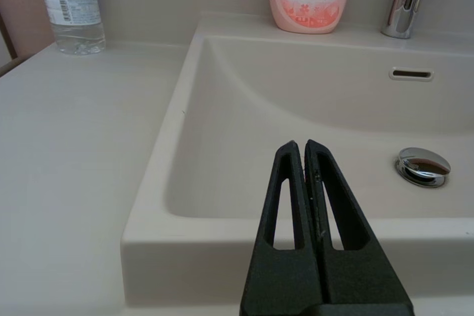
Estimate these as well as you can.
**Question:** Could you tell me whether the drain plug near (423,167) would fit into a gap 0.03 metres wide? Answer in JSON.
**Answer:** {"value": false}

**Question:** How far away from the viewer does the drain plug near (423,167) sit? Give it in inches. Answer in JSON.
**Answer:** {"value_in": 16.0}

